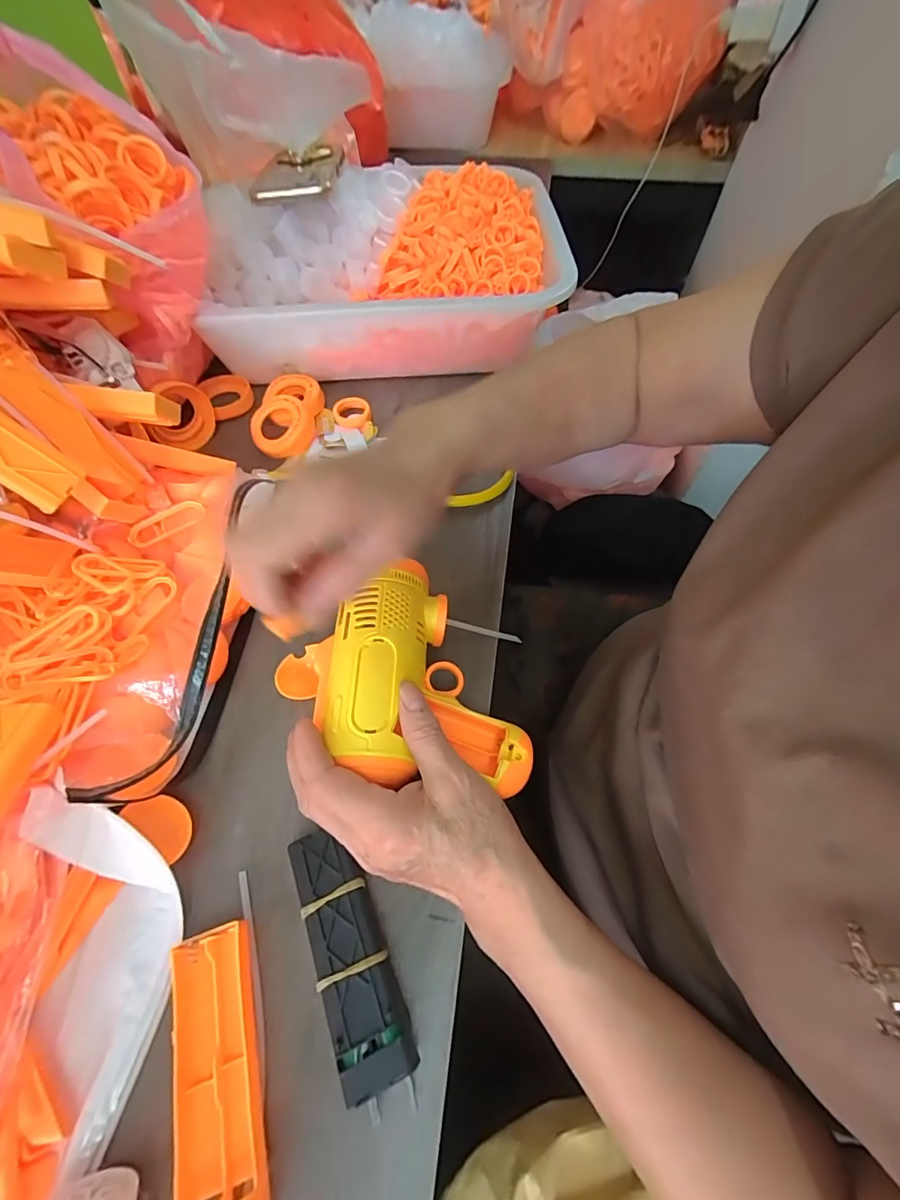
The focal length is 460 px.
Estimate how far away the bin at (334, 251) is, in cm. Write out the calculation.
Endpoints: (209, 277), (576, 263)
True span ≈ 37.6 cm
Span in pixels = sqrt((576 - 209)^2 + (277 - 263)^2) = 367 px
Depth = focal length * true span / span in pixels = 460 * 37.6 / 367 = 47.1 cm
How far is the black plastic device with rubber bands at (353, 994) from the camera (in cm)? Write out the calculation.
Endpoints: (307, 833), (378, 1121)
True span ≈ 14.8 cm
Span in pixels = sqrt((378 - 307)^2 + (1121 - 833)^2) = 297 px
Depth = focal length * true span / span in pixels = 460 * 14.8 / 297 = 22.9 cm
